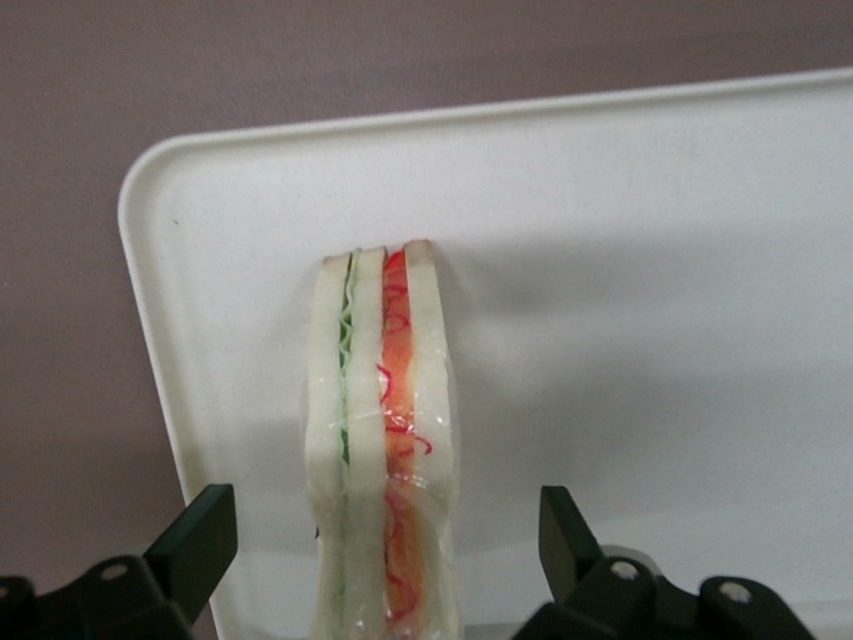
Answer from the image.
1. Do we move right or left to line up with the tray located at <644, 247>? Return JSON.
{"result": "right"}
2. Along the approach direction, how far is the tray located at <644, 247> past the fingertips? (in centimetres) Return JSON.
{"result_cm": 6.6}
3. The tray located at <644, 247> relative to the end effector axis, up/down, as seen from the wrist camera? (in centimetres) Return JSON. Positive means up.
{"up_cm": 7.6}
